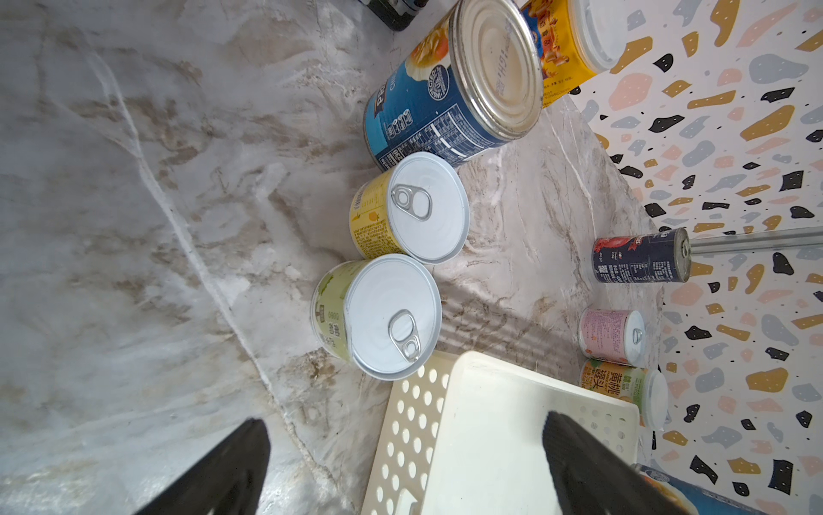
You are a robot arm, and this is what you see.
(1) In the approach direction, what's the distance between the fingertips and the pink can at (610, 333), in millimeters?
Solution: 267 mm in the pointing direction.
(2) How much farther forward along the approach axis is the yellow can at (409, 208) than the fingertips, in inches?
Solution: 5.1 in forward.
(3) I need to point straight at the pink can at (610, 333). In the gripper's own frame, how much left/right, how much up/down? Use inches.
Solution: The in-plane displacement from the gripper axis to the pink can at (610, 333) amounts to 11.5 in to the right and 7.0 in down.
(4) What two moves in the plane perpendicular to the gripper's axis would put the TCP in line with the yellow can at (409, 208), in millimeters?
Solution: Go 2 mm to the right and 33 mm up.
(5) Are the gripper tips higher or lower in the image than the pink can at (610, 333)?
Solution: In the image, the gripper tips appear lower than the pink can at (610, 333).
